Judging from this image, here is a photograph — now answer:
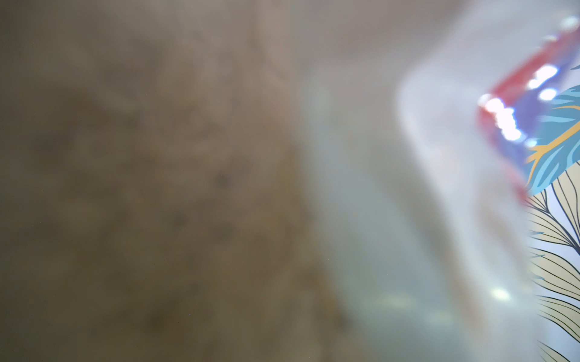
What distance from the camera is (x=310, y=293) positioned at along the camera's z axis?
11.6 cm

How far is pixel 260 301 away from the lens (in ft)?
0.304

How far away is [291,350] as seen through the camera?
0.062 metres

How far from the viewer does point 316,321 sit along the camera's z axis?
0.105 m

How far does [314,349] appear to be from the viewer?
60mm
